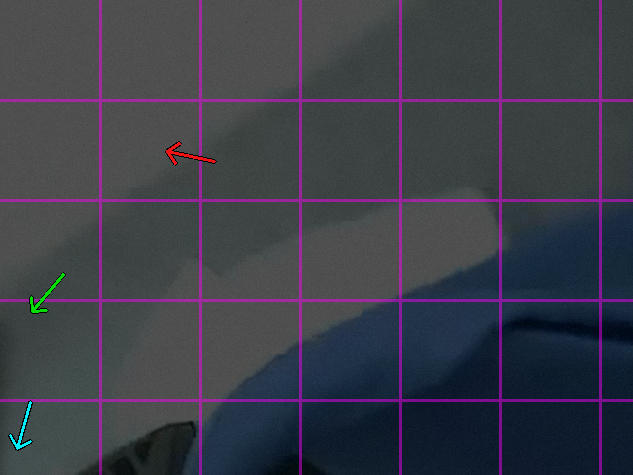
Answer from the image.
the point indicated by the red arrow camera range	0.62 meters.
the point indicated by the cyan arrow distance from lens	0.60 meters.
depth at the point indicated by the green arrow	0.65 meters.
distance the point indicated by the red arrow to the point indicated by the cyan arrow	0.22 meters.
